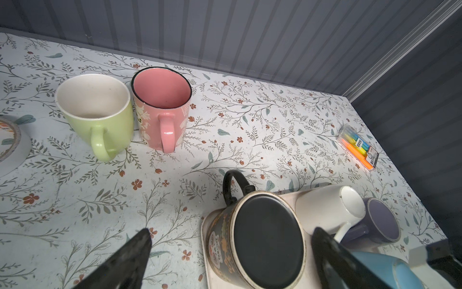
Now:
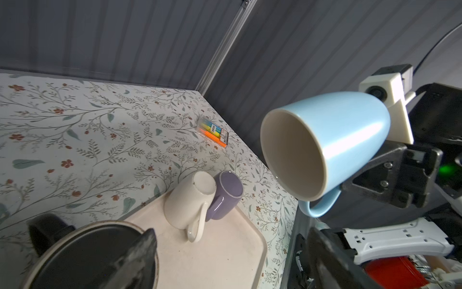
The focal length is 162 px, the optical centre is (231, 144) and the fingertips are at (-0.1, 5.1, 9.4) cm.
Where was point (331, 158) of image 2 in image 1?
out of view
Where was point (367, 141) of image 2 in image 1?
out of view
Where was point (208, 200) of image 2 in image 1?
[352, 222]
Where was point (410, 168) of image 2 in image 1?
out of view
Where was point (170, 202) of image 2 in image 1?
[302, 202]
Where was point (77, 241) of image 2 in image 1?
[258, 199]
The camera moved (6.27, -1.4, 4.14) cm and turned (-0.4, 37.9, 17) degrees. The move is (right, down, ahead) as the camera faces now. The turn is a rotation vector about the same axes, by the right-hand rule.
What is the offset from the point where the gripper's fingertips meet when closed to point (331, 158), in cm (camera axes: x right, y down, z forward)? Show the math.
In image 1: out of view, so can't triangulate
Depth by eye ≈ 11.7 cm
Right of the camera = (x − centre x) × depth / focal length = (331 − 231) × 11.7 / 162 = 7.2 cm
Down from the camera = (y − centre y) × depth / focal length = (158 − 144) × 11.7 / 162 = 1.0 cm
From the fingertips = (right, down, depth) − fingertips = (7.2, 1.0, 11.7) − (-0.1, 5.1, 9.4) = (7.3, -4.1, 2.3) cm
If I closed now, would that point be between the fingertips? no
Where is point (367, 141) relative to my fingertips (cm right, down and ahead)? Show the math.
In image 1: out of view, so can't triangulate
Depth by eye ≈ 13.6 cm
Right of the camera = (x − centre x) × depth / focal length = (367 − 231) × 13.6 / 162 = 11.4 cm
Down from the camera = (y − centre y) × depth / focal length = (141 − 144) × 13.6 / 162 = -0.3 cm
From the fingertips = (right, down, depth) − fingertips = (11.4, -0.3, 13.6) − (-0.1, 5.1, 9.4) = (11.5, -5.4, 4.2) cm
If I closed now, would that point be between the fingertips? no
